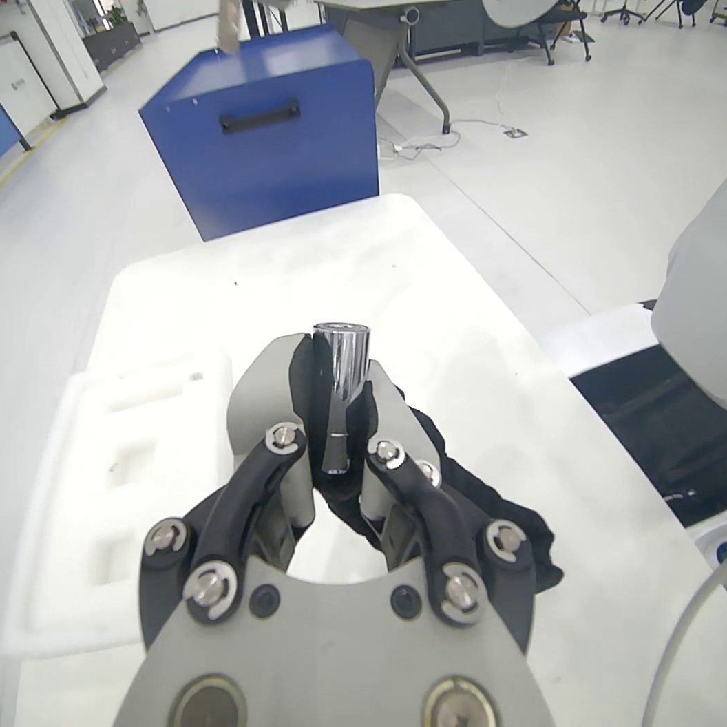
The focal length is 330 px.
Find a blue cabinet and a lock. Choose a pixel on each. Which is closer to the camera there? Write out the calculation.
Blue cabinet: pixel (262, 157), depth ≈ 60.5 cm
Lock: pixel (339, 401), depth ≈ 10.6 cm
Depths: 10.6 < 60.5
Answer: lock
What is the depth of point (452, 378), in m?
0.38
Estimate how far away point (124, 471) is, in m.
0.34
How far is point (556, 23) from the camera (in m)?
3.30
